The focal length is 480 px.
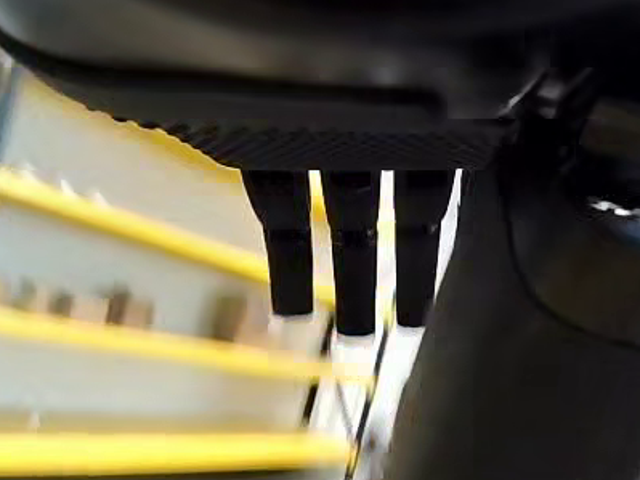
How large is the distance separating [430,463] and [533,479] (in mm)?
25

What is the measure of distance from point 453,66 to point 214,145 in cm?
4.2

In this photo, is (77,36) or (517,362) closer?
(77,36)

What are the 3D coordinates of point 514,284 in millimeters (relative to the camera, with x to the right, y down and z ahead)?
(33, 8, 80)

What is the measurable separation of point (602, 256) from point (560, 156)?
0.055 ft

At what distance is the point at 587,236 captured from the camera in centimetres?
7.1

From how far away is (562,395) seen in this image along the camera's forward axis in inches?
3.28

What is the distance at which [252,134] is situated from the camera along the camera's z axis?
7.8cm

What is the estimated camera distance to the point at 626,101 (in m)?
0.06

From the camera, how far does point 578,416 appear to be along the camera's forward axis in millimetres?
84

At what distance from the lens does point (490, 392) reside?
0.299 ft

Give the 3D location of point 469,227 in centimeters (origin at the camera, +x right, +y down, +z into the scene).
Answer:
(2.7, -0.2, 8.6)

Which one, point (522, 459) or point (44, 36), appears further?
point (522, 459)

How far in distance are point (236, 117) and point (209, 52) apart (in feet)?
0.03

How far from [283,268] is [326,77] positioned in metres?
0.10

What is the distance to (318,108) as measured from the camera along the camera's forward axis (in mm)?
63

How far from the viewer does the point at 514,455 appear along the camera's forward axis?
9.4 cm

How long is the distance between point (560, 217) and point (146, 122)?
62 millimetres

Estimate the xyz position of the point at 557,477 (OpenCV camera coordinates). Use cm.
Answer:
(5.0, 5.0, 9.5)

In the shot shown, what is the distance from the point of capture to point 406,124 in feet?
0.21

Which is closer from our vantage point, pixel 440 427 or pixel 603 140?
pixel 603 140
